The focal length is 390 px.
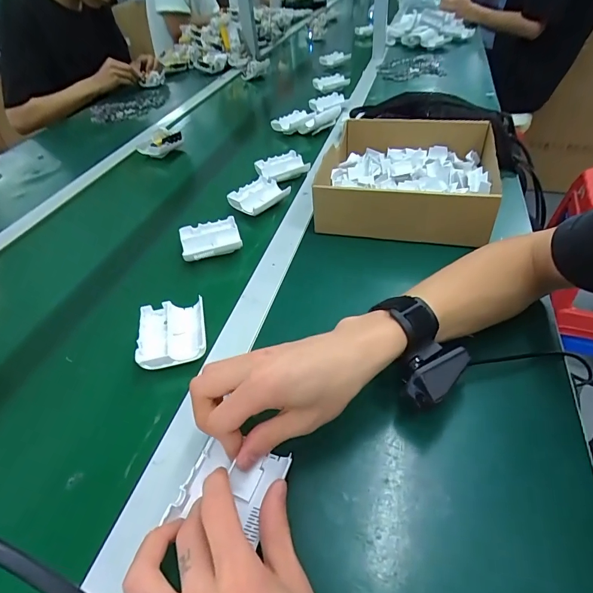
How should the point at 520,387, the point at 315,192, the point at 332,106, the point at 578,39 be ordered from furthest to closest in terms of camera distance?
the point at 578,39 > the point at 332,106 > the point at 315,192 > the point at 520,387

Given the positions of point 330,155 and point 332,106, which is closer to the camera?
point 330,155

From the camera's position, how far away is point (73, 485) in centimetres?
32.2

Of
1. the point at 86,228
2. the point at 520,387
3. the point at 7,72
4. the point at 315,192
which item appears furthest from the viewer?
the point at 7,72

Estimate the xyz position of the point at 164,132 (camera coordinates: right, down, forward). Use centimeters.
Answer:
(-26.8, -33.4, 79.6)

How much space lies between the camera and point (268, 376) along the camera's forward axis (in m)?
0.276

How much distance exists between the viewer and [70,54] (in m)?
1.024

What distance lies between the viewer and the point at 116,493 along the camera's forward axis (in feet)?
1.030

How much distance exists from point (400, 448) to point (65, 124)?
1.275 m

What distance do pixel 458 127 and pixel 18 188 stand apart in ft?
2.598

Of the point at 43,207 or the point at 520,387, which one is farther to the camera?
the point at 43,207

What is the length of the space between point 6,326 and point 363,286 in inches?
33.57

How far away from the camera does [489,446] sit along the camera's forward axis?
312 millimetres

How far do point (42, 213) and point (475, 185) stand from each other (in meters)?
0.671

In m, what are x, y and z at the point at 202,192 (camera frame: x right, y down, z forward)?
(-0.243, -0.271, 1.015)

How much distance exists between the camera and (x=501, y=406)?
0.341 meters

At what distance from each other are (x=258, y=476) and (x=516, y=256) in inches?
11.58

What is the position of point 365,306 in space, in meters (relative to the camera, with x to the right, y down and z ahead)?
(0.093, 0.013, 0.526)

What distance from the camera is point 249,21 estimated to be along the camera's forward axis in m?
1.250

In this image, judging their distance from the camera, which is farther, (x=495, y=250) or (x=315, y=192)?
(x=315, y=192)

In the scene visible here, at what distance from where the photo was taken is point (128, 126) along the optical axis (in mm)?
984

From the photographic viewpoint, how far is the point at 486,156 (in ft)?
1.997

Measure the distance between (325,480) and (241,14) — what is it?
141.8cm
